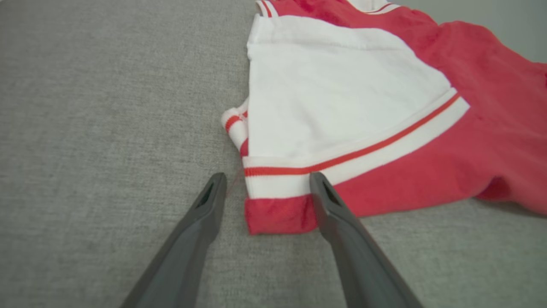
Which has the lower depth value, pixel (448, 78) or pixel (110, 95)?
Pixel (110, 95).
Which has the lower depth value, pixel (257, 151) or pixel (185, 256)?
Pixel (185, 256).
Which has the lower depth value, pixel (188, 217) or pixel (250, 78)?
Pixel (188, 217).
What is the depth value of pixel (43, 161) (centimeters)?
8.5 cm.
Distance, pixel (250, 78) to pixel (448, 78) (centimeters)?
16.4 cm.
